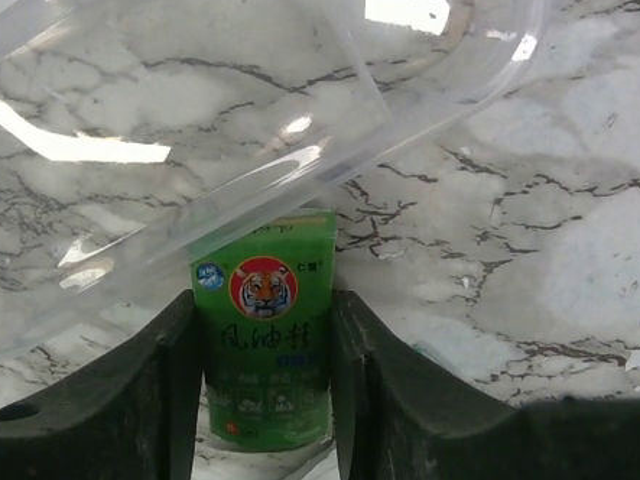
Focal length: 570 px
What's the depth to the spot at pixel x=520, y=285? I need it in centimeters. 15.1 cm
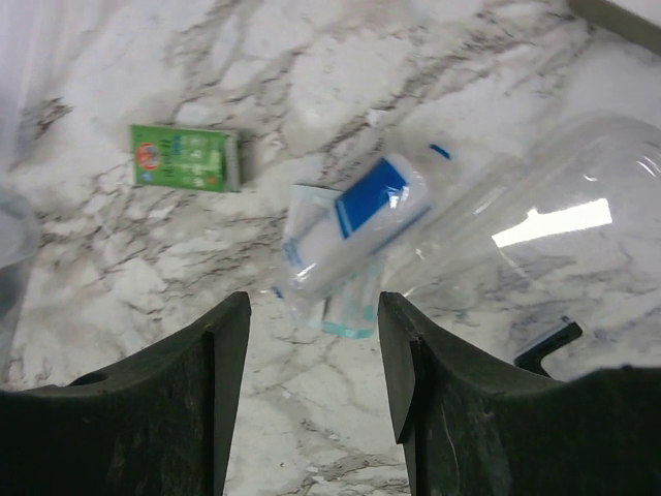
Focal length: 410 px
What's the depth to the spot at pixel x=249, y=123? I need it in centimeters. 22.9 cm
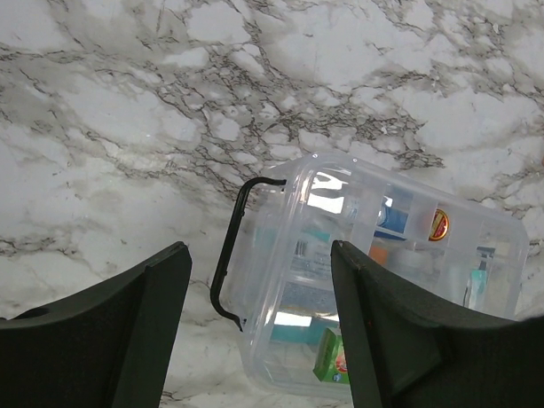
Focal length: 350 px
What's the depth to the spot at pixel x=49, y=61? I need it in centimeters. 28.9 cm
